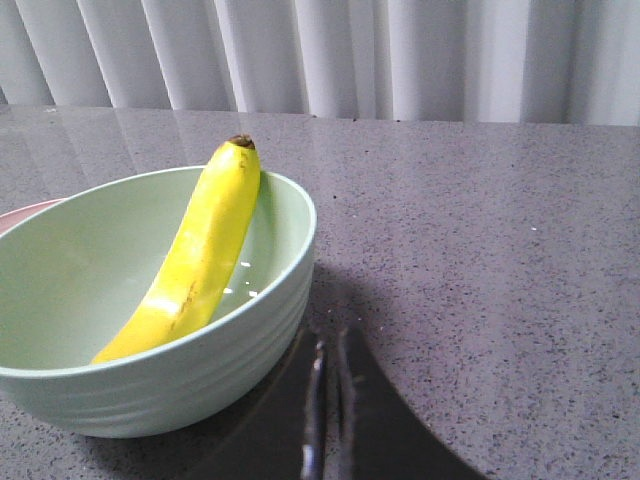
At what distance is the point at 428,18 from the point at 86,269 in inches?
18.87

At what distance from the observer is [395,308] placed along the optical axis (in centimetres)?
34.1

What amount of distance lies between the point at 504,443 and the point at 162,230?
256 mm

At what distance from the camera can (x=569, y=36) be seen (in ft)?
1.82

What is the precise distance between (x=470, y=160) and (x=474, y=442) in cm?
34.8

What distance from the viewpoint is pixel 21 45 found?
0.91 metres

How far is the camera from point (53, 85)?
3.036ft

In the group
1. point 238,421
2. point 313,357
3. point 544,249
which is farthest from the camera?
point 544,249

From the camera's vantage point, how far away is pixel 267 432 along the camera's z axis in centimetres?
7.3

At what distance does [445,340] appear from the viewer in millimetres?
309

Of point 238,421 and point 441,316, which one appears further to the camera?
point 441,316

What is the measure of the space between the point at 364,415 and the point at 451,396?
0.22m

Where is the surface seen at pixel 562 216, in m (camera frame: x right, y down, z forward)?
(0.201, -0.011, 0.415)

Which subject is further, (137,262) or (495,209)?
(495,209)

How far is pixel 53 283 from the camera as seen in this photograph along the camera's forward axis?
1.028 feet

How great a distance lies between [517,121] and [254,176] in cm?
41.7

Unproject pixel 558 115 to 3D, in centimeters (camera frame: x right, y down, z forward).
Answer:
(28.7, -14.0, 60.5)

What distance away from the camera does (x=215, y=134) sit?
706 mm

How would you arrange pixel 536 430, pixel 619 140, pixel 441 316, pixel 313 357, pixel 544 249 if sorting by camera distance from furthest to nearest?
pixel 619 140
pixel 544 249
pixel 441 316
pixel 536 430
pixel 313 357

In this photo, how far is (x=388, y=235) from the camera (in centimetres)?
42.2

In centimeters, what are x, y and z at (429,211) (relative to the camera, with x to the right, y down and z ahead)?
(9.7, -1.7, 44.9)

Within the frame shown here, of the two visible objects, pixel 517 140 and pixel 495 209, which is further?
pixel 517 140

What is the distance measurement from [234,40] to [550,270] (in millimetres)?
558
